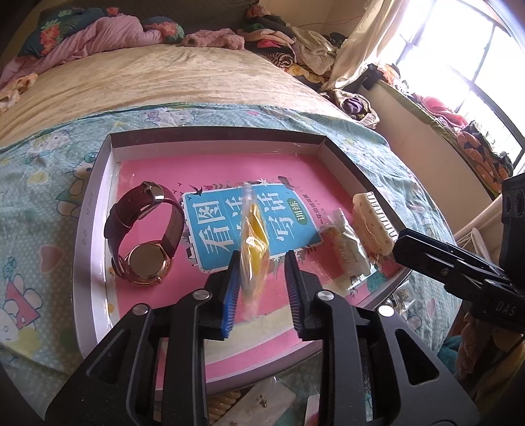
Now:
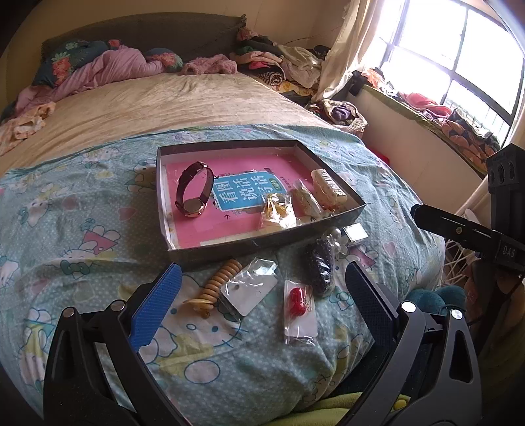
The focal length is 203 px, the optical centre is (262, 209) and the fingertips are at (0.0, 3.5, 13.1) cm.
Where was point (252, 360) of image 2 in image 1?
out of view
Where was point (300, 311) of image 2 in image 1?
out of view
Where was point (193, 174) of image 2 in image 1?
[134, 214]
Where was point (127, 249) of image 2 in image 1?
[52, 333]
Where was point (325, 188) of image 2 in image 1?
[375, 228]
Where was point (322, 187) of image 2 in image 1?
[370, 225]
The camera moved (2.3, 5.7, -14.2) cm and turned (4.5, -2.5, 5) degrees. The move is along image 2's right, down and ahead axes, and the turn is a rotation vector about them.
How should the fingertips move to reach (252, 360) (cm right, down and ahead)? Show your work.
Same point in image 1: out of view, so can't triangulate
Depth by eye ≈ 15.6 cm
Right of the camera ≈ -1.0 cm
Down from the camera ≈ 14.7 cm
Offset = (right, down, depth) − fingertips = (-1.0, 14.7, 15.6) − (0.0, 3.5, 13.1) = (-1.0, 11.2, 2.5) cm
Is that point where the fingertips would close? no
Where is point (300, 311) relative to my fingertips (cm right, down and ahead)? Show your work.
Same point in image 1: out of view, so can't triangulate
Depth by eye ≈ 18.9 cm
Right of the camera ≈ 4.0 cm
Down from the camera ≈ 10.6 cm
Offset = (right, down, depth) − fingertips = (4.0, 10.6, 18.9) − (0.0, 3.5, 13.1) = (4.0, 7.1, 5.8) cm
Is that point where the fingertips would close? no
